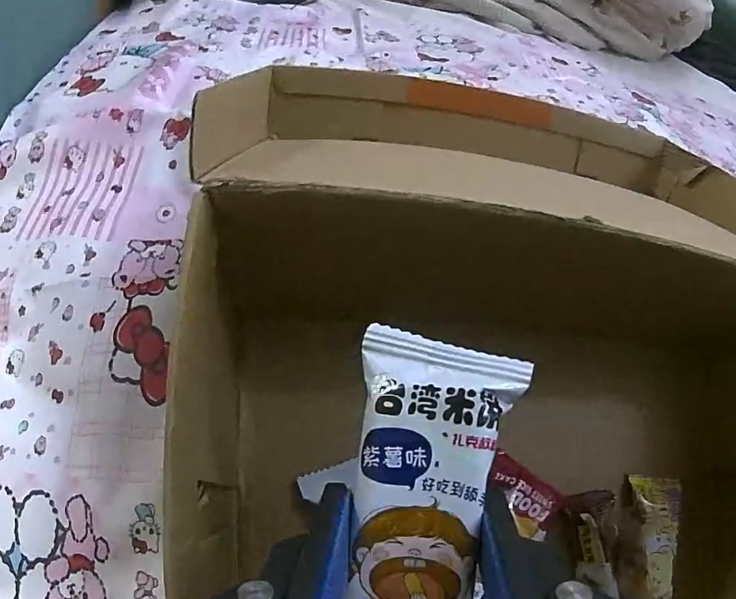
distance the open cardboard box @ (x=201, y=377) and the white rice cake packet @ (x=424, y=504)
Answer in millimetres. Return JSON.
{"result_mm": 76}

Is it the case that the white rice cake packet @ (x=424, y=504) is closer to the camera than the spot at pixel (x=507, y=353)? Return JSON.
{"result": true}

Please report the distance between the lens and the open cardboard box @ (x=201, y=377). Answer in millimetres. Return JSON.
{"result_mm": 139}

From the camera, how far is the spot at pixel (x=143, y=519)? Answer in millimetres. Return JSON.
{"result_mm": 199}

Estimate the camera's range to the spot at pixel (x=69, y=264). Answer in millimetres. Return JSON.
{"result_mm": 282}

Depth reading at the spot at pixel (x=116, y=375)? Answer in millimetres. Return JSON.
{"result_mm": 239}

